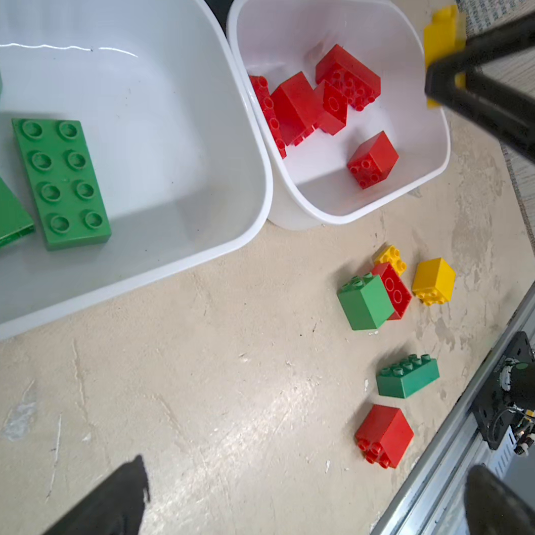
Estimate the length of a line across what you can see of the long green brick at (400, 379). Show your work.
Physical span ≈ 7.0 cm
Endpoints: (378, 391), (437, 362)
Span in pixels = √((437 - 378)² + (391 - 362)²) = 66 px
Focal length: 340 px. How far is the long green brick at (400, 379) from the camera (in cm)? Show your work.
Depth = focal length · physical span / span in pixels = 340 · 7.0 / 66 = 36.1 cm
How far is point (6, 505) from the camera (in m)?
0.175
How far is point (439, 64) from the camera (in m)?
0.183
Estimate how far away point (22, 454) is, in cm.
18.1
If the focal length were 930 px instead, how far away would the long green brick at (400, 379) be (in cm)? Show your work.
Depth = focal length · physical span / span in pixels = 930 · 7.0 / 66 = 98.6 cm
